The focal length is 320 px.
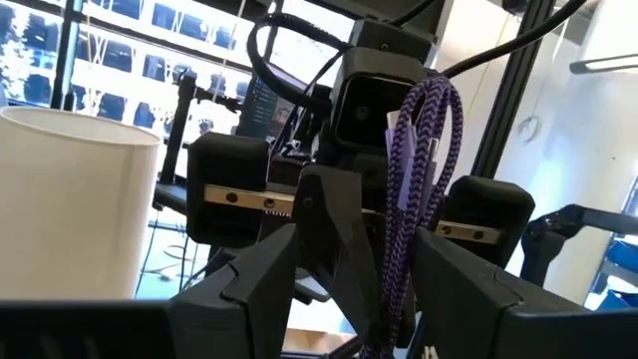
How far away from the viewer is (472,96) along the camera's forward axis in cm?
294.1

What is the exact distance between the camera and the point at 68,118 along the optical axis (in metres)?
0.40

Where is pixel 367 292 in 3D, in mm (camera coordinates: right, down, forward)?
(16, 39, 115)

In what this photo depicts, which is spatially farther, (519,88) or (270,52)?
(270,52)

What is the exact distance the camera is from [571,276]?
2.88 metres

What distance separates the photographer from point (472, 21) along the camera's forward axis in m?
2.96

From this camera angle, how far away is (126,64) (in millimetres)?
3038

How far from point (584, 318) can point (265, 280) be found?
5.4cm

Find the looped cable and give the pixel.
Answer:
[419,150]

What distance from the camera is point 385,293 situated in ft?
0.36

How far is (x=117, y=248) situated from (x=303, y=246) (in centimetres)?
31.0

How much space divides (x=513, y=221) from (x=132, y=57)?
3.63 metres

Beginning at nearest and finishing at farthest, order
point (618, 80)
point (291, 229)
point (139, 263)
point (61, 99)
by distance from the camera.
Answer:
point (291, 229), point (139, 263), point (618, 80), point (61, 99)

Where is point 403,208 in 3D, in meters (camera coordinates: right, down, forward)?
(0.027, 0.009, 0.108)

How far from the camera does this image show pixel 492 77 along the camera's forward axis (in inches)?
113.20

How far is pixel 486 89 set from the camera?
2899mm

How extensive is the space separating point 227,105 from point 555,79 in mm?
2888

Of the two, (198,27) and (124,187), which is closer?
(124,187)
